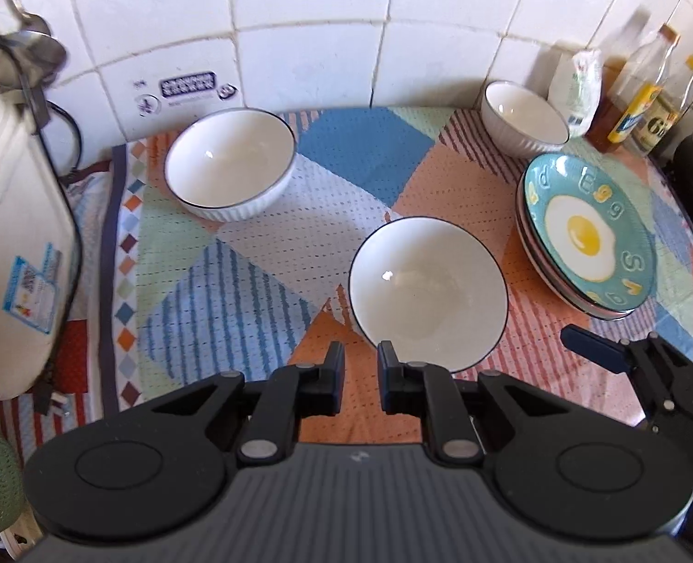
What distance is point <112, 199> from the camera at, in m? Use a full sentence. The camera is separated from point <112, 199> by 0.307 meters.
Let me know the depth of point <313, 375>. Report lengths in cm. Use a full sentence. The range from the camera to point <313, 375> is 10.5 centimeters.
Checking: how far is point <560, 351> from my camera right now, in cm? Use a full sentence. Looking through the camera, point <560, 351> is about 28.7 centimeters away.
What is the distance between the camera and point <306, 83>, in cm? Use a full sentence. Seen from the camera, point <306, 83> lies at a depth of 33.8 centimeters.
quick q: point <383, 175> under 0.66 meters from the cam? yep
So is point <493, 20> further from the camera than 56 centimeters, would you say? nope
